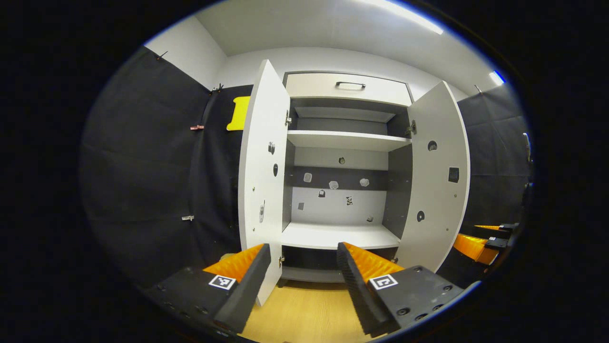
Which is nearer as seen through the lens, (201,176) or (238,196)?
(238,196)

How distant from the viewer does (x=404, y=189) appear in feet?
1.635

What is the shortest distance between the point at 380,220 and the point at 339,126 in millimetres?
608

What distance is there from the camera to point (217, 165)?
2.796ft

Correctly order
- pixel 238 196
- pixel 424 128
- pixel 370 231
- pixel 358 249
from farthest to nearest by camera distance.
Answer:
pixel 370 231, pixel 424 128, pixel 238 196, pixel 358 249

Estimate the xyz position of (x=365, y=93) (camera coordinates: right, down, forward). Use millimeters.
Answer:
(230, -339, 456)

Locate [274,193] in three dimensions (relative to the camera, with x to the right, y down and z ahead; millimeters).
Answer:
(-85, 64, 436)

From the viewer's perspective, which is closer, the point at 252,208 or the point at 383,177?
the point at 252,208

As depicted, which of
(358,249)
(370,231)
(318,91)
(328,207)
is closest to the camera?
(358,249)

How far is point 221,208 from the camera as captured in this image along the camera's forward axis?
849 mm

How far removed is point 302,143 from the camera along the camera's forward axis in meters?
0.701

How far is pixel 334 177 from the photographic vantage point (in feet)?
2.490

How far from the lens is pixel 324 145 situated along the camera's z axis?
0.702 meters

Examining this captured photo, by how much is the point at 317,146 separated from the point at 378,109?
360mm

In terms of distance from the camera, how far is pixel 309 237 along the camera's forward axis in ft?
1.943

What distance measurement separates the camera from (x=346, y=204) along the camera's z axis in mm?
746

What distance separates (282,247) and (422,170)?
62.5 centimetres

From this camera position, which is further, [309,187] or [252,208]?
[309,187]

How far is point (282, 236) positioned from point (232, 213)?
1.418ft

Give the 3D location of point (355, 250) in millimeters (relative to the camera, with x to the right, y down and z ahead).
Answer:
(45, 75, 111)

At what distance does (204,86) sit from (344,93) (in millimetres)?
1134

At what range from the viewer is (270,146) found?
37.8 cm

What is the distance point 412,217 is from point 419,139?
0.972 ft
